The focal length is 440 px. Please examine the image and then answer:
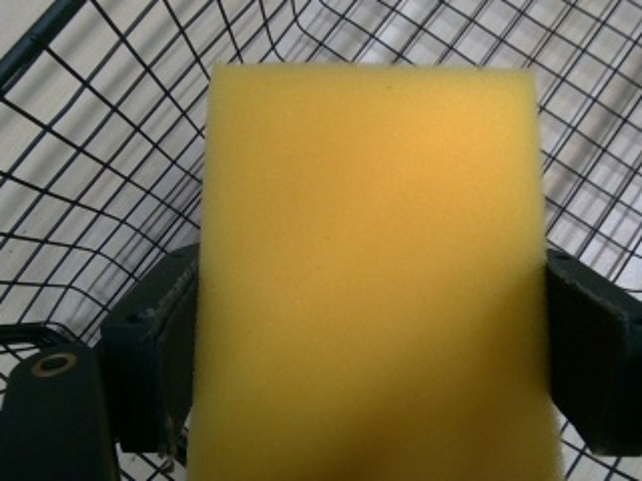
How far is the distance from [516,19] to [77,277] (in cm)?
17.8

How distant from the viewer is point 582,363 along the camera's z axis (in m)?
0.07

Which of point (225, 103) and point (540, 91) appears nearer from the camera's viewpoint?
point (225, 103)

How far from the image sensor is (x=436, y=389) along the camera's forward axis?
0.251 ft

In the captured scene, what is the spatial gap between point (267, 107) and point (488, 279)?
0.168 feet

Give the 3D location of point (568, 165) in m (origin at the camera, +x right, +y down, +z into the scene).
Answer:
(0.086, -0.026, 0.149)

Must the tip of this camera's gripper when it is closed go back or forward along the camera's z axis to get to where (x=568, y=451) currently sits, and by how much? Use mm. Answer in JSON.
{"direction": "forward", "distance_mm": 22}

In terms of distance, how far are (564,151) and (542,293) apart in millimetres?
92

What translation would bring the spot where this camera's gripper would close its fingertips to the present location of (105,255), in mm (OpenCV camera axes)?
(-82, -3, 31)

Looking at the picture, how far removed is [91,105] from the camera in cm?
15.4

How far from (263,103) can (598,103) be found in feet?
0.43

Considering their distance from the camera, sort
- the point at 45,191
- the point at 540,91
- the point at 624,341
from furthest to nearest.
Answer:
the point at 540,91 → the point at 45,191 → the point at 624,341

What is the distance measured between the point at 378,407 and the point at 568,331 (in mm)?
36

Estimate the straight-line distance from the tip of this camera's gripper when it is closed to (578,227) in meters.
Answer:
0.08

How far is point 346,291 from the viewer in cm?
7.8

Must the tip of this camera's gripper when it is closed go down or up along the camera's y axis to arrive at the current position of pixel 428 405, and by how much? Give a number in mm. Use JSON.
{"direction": "down", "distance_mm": 22}

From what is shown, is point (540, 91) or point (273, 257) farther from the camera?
point (540, 91)

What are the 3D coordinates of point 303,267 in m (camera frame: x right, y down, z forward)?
(-0.003, 0.005, 0.078)

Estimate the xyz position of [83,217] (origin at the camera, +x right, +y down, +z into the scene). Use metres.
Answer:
(-0.081, -0.008, 0.148)

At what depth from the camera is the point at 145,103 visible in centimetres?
15.4

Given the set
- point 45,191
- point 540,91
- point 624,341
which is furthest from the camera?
point 540,91

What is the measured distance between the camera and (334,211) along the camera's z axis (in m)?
0.08

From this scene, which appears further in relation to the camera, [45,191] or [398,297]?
[45,191]

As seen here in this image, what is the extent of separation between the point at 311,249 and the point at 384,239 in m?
0.01

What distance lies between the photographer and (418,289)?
0.08m

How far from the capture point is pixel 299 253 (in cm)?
7.9

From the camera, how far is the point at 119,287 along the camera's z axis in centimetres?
14.4
